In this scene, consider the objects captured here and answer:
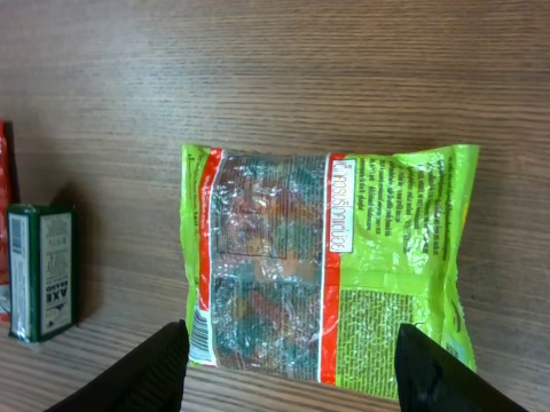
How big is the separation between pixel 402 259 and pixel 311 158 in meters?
0.070

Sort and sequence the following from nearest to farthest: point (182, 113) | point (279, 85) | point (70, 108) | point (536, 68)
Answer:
point (536, 68)
point (279, 85)
point (182, 113)
point (70, 108)

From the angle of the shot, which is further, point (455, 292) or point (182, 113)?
point (182, 113)

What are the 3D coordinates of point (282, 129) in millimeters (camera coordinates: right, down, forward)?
(5, -45, 218)

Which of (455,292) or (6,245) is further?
(6,245)

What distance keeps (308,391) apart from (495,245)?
14.1 cm

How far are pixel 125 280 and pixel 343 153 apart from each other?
0.178 metres

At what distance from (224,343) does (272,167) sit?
0.354 ft

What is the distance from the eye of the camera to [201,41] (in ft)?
0.750

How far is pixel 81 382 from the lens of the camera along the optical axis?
0.291m

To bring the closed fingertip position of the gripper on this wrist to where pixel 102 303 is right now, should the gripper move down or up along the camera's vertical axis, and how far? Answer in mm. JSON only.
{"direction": "down", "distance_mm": 37}

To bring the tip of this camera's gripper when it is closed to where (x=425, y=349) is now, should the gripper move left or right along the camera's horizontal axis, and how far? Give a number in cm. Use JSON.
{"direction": "right", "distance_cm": 2.7}

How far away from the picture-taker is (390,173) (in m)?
0.182

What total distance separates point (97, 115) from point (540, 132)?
0.876ft

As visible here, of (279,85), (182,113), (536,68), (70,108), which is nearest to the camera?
(536,68)

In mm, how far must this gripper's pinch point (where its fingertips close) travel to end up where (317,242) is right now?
105

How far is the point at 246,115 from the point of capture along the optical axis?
0.736 ft

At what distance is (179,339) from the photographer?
0.291 ft

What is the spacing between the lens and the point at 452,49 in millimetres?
185

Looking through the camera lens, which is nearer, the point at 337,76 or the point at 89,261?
the point at 337,76

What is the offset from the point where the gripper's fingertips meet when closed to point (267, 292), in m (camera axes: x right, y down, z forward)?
(-0.008, 0.014, 0.114)

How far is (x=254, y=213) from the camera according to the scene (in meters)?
0.208

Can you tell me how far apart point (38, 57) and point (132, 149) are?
101mm

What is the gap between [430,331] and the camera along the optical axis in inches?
7.07

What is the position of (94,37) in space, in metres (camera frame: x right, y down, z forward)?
(-0.121, -0.114, 0.253)

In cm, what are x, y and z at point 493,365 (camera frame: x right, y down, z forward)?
(11.8, 8.7, 19.5)

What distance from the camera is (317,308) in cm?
20.0
